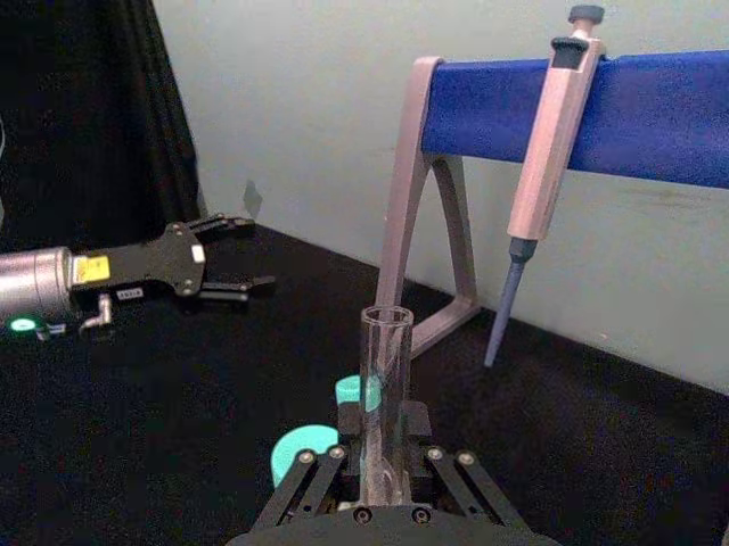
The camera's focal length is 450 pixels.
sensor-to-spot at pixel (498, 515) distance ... 0.113 meters
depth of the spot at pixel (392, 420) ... 0.141 meters
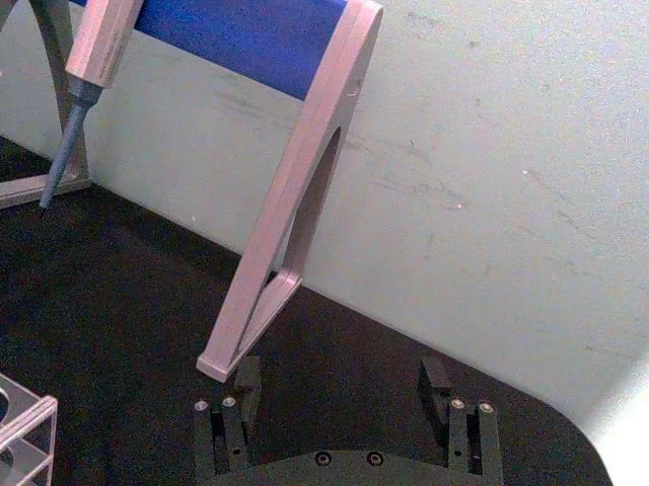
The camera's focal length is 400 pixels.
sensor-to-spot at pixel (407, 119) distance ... 0.368 meters
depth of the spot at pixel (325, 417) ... 0.299 meters
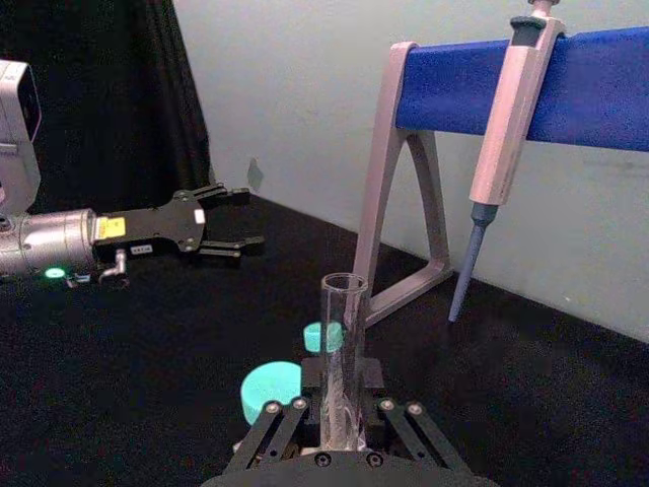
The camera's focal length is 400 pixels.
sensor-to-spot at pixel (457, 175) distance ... 0.474 meters
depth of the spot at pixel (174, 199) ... 0.395 meters
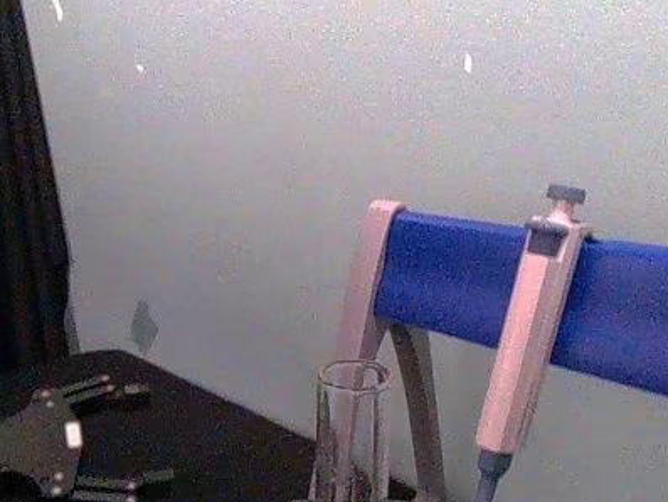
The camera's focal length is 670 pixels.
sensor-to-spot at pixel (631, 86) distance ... 0.417 meters
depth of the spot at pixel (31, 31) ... 0.936 meters
